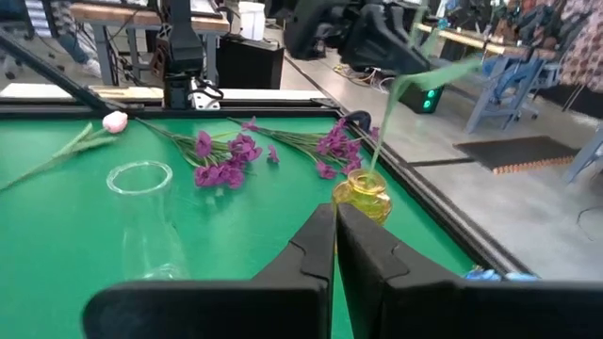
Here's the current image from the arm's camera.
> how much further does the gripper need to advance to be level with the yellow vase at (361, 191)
approx. 219 mm
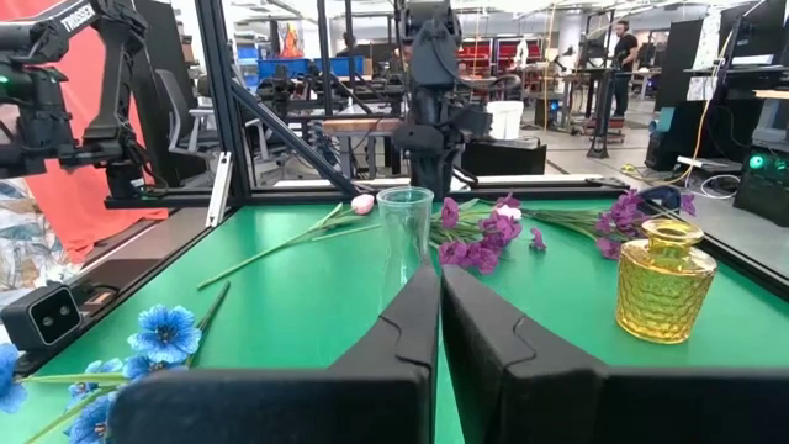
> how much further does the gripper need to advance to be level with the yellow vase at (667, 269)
approx. 199 mm
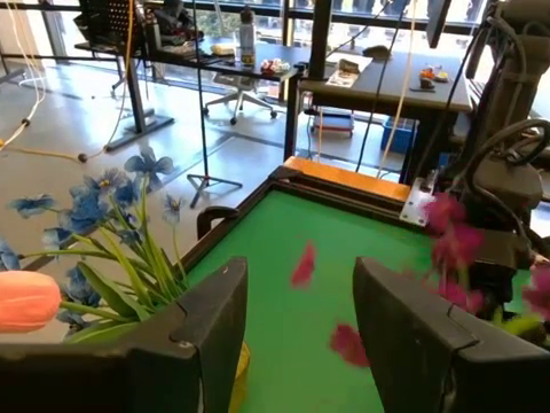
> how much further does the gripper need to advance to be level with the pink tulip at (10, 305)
approx. 66 mm
